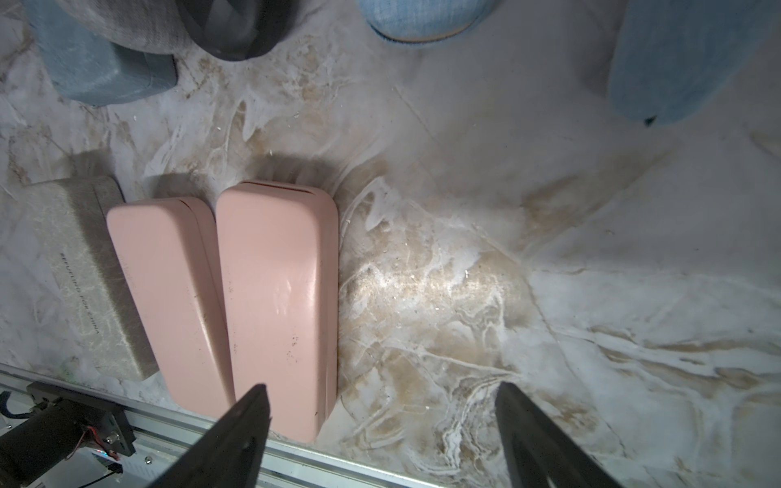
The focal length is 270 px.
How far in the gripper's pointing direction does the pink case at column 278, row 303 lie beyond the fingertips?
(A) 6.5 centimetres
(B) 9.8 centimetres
(A) 6.5 centimetres
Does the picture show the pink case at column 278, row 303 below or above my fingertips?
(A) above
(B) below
(A) above
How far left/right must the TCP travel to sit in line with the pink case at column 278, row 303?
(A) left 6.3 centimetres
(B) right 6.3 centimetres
(A) left 6.3 centimetres
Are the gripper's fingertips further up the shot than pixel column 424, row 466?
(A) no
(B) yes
(B) yes
